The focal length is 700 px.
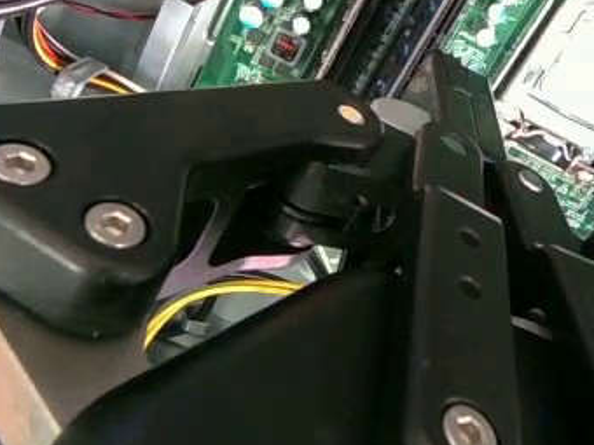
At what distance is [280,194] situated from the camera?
0.374ft

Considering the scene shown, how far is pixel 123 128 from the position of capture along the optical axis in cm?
9.1

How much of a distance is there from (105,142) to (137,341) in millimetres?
24

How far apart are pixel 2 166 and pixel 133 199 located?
1.4cm

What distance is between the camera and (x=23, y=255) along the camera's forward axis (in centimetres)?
7.4

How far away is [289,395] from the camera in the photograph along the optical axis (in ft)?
0.234

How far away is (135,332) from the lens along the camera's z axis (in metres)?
0.082

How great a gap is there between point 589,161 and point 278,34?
4.71 inches

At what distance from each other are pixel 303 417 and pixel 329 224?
0.051 m

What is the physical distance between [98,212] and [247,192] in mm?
42

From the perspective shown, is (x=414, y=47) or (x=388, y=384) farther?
(x=414, y=47)

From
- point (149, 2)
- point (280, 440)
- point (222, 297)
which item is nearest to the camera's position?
point (280, 440)

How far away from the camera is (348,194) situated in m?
0.114

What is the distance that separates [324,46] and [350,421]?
0.165 m

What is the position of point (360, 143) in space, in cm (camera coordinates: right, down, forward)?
(1.1, -1.3, 11.3)

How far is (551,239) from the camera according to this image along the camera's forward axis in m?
0.111

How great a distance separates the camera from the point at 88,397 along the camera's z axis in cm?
7.4

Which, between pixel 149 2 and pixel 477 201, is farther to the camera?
pixel 149 2

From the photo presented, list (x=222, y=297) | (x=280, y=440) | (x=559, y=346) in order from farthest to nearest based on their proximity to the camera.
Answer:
(x=222, y=297) → (x=559, y=346) → (x=280, y=440)

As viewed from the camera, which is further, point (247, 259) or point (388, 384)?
point (247, 259)

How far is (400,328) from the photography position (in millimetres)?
79

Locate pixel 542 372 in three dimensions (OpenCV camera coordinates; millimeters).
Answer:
(31, 19, 88)

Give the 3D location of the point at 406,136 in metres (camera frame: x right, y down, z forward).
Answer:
(0.020, -0.016, 0.128)
